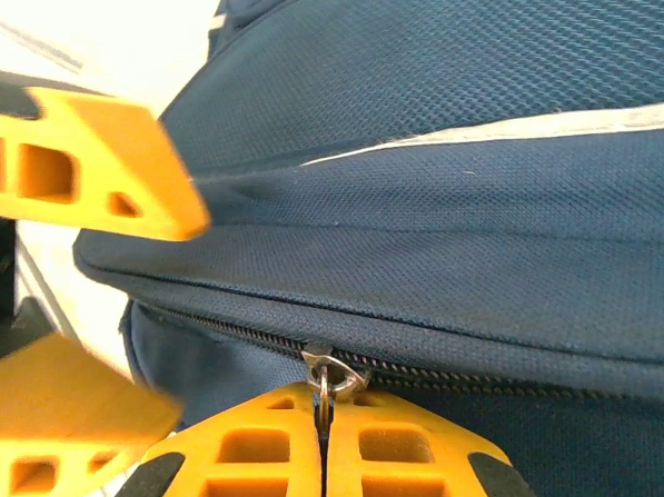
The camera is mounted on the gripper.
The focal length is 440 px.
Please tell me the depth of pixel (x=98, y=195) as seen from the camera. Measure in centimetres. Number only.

8.5

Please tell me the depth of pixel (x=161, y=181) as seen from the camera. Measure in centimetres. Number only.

9.2

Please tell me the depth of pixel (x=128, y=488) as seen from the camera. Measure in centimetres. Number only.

5.6

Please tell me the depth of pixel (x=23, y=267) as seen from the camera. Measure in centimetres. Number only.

54.3

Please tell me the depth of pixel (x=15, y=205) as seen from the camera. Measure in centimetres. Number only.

8.4

